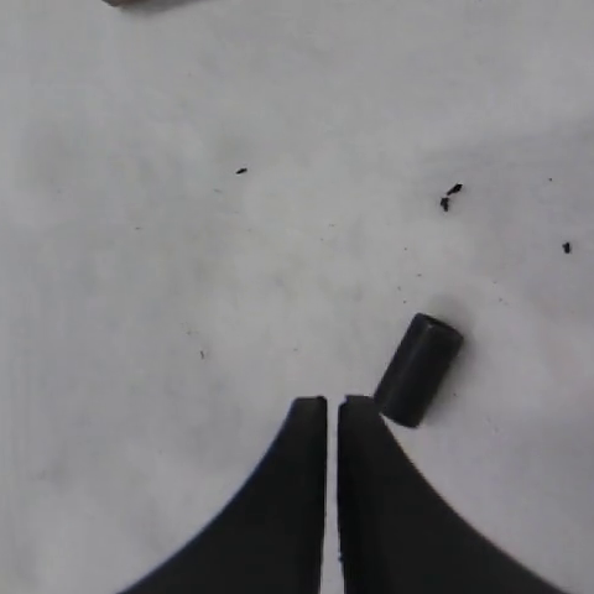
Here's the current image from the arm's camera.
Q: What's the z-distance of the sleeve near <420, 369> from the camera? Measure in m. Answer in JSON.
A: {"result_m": 0.195}
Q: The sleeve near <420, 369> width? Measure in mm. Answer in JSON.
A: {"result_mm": 18}
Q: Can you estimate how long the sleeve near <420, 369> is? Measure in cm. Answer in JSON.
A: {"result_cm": 3.5}
